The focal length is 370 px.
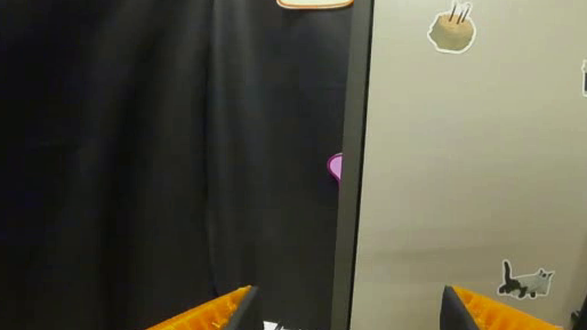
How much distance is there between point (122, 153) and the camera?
1.941 feet

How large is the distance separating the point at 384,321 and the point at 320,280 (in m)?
0.50

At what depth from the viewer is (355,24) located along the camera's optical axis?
260 mm

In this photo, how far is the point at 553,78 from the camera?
0.22m

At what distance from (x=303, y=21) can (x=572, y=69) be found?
580 millimetres

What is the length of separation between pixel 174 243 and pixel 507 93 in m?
0.69

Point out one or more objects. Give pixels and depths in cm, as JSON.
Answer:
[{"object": "pale double-door shoe cabinet", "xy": [491, 171], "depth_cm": 24.7}]

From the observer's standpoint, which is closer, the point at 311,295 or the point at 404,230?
the point at 404,230

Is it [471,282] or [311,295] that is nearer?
[471,282]

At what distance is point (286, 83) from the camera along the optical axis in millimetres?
727

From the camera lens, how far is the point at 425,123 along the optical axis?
0.844 ft

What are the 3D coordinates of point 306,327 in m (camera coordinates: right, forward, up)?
(0.016, 0.809, -0.447)

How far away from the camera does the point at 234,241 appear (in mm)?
820

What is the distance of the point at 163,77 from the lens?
65.7 centimetres

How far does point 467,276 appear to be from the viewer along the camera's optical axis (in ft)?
0.87

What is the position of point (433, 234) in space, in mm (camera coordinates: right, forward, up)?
(108, 268, -64)

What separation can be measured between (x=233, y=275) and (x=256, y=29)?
639 mm

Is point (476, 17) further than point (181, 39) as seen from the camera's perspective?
No
